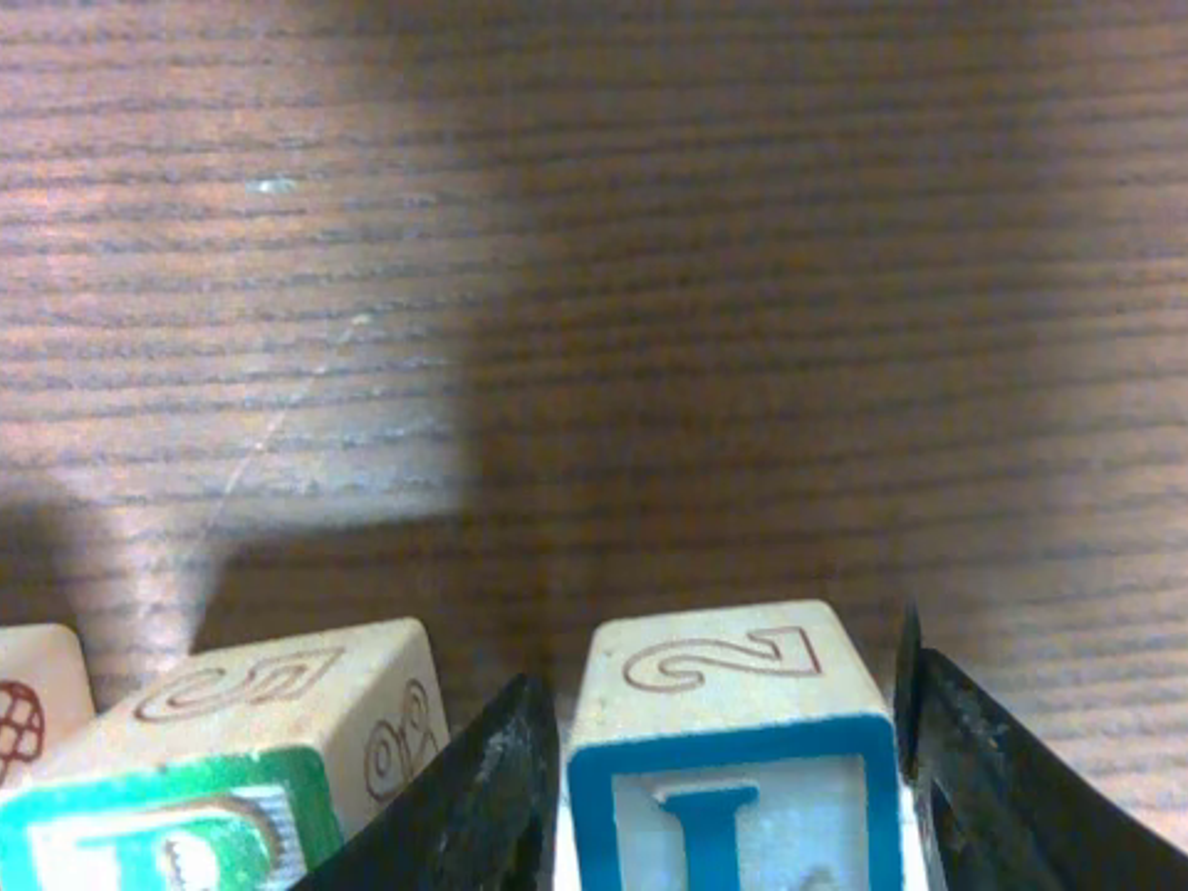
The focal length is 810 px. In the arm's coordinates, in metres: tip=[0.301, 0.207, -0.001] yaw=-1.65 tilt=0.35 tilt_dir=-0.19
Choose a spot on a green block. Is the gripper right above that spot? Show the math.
Green block: at (201, 780)
Where the gripper would land: (710, 736)
Error right in the picture ≈ -0.045 m
Error up in the picture ≈ 0.007 m, after correcting for the viewing angle (in raw pixels, the point is below the landing spot)
Picture right, in the arm's axes = (cos(yaw), sin(yaw)) = (cos(-1.65), sin(-1.65)) = (-0.079, -0.997)
Picture up, in the arm's axes = (-sin(yaw), cos(yaw)) = (0.997, -0.079)
Move = error right * picture right + error up * picture up = -0.045 * (-0.079, -0.997) + 0.007 * (0.997, -0.079) = (0.011, 0.044) m
Goal = tip + move = (0.301, 0.207) + (0.011, 0.044) = (0.312, 0.251) m
Distance to move = sqrt(0.011^2 + 0.044^2) = 0.045 m
Lined up (within 0.02 m)? 0.045 >= 0.02, so no
